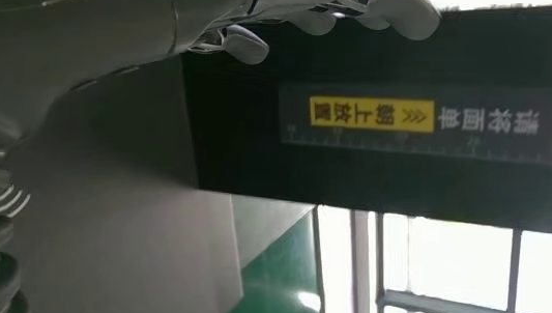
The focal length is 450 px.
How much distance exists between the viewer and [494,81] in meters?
0.27

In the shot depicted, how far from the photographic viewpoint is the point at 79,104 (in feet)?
1.02

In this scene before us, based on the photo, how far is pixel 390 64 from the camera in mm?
300

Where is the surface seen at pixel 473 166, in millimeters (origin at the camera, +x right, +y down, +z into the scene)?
(134, 7, 291)

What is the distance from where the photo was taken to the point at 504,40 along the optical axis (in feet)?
0.85

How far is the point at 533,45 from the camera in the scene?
252mm

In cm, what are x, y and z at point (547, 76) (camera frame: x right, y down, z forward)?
(16.5, -4.9, 25.3)

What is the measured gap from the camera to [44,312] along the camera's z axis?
0.980 ft

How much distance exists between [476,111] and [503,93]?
2.0 centimetres

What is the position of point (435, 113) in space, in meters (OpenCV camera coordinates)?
(0.109, -0.029, 0.294)

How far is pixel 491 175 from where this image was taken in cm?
28.7

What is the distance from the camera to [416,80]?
0.29 m

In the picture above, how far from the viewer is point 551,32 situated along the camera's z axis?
0.807ft
